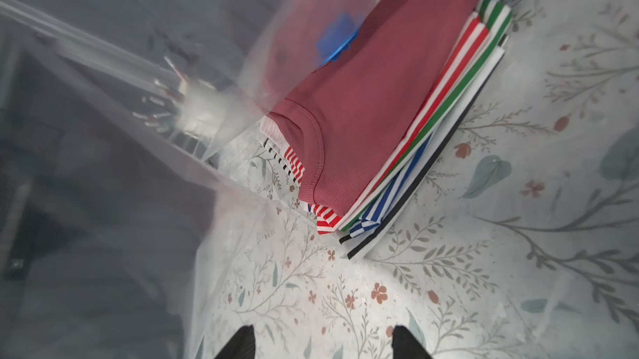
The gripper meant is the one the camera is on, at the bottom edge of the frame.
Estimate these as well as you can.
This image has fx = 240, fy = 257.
How far in front of the end effector tip, along its axis, is the red garment @ (343,118) (centimetres)?

about 17.2 centimeters

How do I reposition the tool tip sideways and up or down so it's aimed at the red garment @ (343,118) (centimetres)?

right 1.5 centimeters, up 5.7 centimeters

